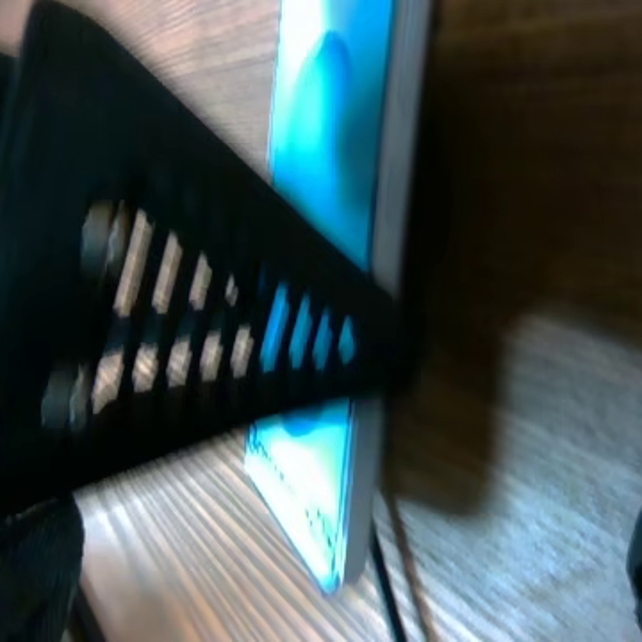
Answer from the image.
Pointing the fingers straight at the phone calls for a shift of zero centimetres to the left and seven centimetres up.
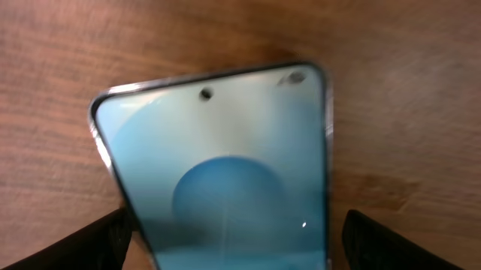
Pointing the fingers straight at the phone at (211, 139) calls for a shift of one centimetre to the left and four centimetres up.
